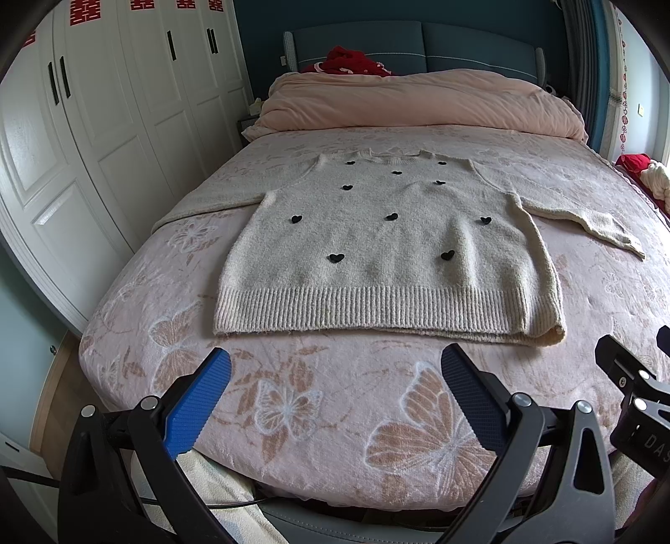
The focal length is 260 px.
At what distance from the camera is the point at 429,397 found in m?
0.21

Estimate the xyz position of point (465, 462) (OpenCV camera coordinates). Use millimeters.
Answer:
(115, 165, 157)

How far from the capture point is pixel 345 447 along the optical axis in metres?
0.19

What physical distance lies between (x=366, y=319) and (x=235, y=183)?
506 mm

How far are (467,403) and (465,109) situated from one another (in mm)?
1118

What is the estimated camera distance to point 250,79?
5.322ft

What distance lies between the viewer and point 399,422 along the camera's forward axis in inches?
7.77

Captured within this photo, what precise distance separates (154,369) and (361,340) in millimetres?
261

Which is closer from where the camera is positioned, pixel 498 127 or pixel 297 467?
pixel 297 467

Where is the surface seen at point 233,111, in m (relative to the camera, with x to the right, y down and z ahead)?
(-0.742, -1.189, 1.523)

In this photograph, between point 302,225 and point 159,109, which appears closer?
point 302,225

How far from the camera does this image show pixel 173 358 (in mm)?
262

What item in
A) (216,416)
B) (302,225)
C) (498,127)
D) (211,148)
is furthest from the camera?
(211,148)

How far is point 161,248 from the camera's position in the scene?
0.44 metres

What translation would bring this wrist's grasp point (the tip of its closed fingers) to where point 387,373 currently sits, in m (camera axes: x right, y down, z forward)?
(0.052, 0.062, 0.100)

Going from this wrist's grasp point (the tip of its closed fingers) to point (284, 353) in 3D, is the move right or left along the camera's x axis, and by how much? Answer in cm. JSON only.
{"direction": "left", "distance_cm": 5.2}

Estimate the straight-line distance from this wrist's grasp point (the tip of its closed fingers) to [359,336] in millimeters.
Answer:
140

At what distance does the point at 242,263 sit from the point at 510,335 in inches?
14.25

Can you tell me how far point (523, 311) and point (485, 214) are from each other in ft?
0.70

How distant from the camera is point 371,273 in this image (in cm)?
31.9

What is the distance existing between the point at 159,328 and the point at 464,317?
39.0 centimetres

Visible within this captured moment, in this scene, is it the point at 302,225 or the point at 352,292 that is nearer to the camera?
the point at 352,292

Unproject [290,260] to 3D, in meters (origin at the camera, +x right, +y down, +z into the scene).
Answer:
(-0.060, -0.018, 0.355)

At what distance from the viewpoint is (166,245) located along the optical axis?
0.44 m

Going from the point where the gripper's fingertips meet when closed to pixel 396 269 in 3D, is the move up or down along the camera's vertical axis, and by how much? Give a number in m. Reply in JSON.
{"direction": "up", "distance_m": 0.039}

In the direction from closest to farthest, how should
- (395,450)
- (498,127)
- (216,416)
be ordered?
(395,450) < (216,416) < (498,127)

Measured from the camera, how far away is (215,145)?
55.82 inches
